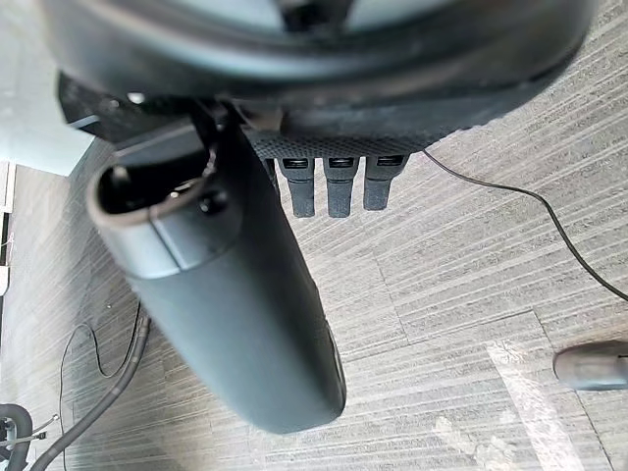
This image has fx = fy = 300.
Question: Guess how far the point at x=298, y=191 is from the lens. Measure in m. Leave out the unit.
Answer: 0.161

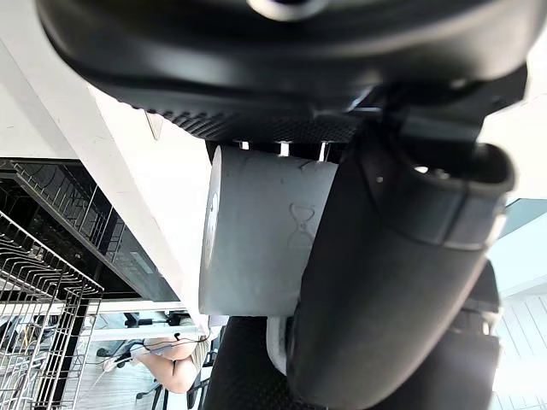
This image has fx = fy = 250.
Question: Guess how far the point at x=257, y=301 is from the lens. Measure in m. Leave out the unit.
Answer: 0.080

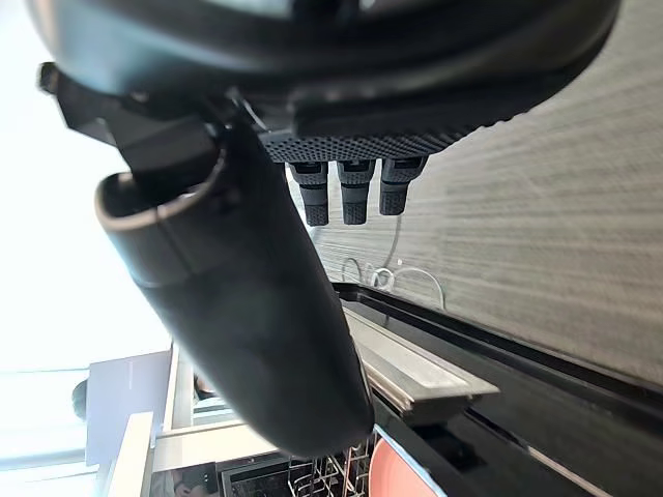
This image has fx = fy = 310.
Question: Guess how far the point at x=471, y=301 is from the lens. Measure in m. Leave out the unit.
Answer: 0.823

